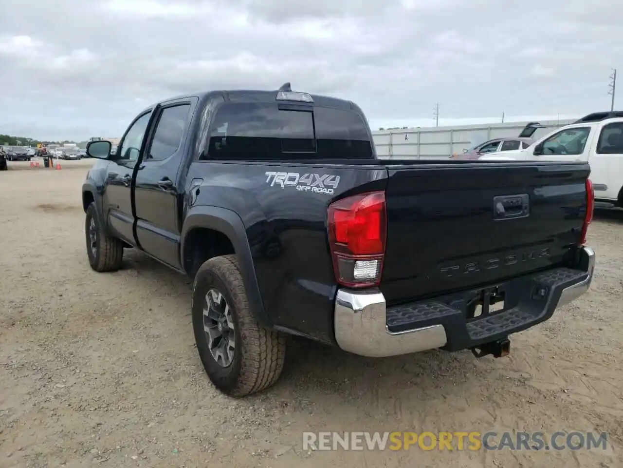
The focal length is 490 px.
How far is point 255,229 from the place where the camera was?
2711 millimetres

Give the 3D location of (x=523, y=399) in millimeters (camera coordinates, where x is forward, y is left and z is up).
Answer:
(3061, -1326, -1034)

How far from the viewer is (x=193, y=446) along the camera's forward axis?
2633 millimetres

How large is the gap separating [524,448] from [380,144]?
83.5 ft

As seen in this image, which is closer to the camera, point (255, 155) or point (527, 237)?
point (527, 237)

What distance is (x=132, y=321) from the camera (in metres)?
4.37

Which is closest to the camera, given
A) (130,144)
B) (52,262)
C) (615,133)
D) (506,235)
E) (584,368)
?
(506,235)

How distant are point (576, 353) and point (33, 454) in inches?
142

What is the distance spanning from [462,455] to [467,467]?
0.10 meters

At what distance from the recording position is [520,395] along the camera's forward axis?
123 inches

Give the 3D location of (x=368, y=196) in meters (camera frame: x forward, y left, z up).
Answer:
(2.21, -0.26, 0.17)

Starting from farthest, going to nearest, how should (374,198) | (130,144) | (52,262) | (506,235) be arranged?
(52,262) > (130,144) > (506,235) > (374,198)

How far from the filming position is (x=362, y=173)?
2.21m

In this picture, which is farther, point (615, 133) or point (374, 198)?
point (615, 133)

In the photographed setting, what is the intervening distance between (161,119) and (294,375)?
99.8 inches

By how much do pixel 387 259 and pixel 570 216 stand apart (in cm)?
153

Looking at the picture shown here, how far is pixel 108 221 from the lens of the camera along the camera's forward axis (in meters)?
5.36

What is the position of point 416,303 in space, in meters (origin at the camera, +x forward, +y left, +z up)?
(2.50, -0.54, -0.36)

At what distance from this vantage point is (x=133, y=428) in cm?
278

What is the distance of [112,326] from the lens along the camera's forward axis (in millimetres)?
4254

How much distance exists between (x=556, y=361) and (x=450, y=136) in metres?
21.1

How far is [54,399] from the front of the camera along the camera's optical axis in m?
3.08
